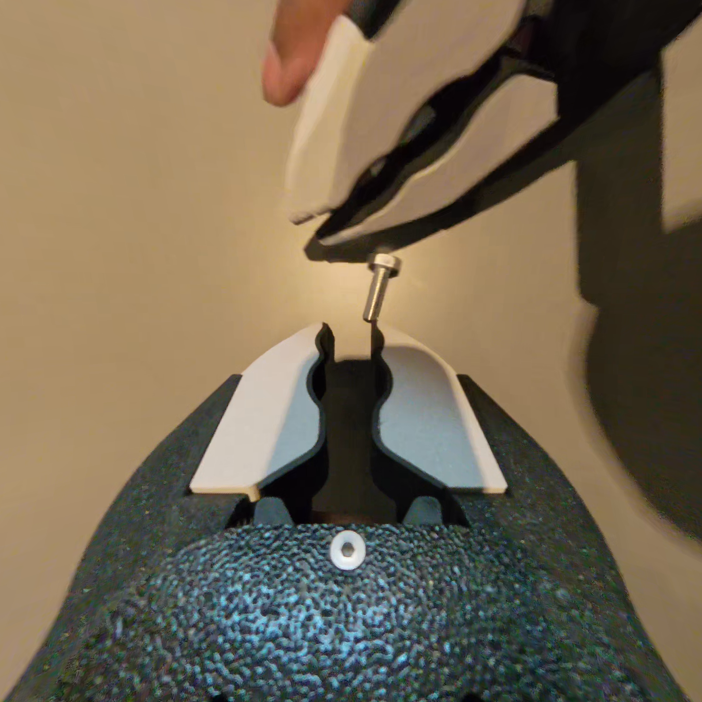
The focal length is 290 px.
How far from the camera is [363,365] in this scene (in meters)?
0.148

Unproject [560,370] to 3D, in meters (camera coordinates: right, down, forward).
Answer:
(0.103, 0.009, 0.145)

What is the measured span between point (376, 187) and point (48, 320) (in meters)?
0.174

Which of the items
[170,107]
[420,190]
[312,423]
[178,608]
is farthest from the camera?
[170,107]

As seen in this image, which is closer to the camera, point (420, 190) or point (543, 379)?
point (420, 190)

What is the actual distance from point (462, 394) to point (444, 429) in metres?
0.017

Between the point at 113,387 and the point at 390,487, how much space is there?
0.508 ft

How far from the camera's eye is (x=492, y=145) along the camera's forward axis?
0.102 m

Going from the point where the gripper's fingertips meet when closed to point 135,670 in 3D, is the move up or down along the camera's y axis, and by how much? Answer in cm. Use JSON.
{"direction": "down", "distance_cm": 5.1}

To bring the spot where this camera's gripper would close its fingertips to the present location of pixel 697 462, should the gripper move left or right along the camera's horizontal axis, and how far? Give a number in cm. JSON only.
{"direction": "right", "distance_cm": 17.2}

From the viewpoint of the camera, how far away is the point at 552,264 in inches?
5.56

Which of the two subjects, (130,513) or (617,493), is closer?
(130,513)

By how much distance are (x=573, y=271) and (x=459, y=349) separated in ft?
0.212

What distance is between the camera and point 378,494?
0.153 meters

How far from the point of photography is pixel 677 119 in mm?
134

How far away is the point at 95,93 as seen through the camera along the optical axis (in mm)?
140

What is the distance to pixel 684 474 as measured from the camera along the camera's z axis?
0.482 ft

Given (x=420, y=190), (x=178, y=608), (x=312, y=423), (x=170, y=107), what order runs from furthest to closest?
(x=170, y=107) → (x=420, y=190) → (x=312, y=423) → (x=178, y=608)

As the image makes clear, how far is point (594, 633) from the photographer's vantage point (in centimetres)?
4.3

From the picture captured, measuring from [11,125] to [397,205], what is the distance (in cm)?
19.2

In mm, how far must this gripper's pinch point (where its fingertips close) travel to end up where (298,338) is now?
36

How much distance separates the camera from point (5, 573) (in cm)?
16.2

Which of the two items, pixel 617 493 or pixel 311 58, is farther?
pixel 617 493

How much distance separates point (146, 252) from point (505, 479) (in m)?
0.176

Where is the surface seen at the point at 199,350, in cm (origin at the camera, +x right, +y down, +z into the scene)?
(-7.7, 0.0, 15.0)

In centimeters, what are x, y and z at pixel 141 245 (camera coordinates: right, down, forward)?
(-10.4, -5.2, 14.6)

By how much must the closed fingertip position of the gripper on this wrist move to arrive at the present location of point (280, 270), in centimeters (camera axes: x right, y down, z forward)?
(-3.4, -3.0, 0.1)
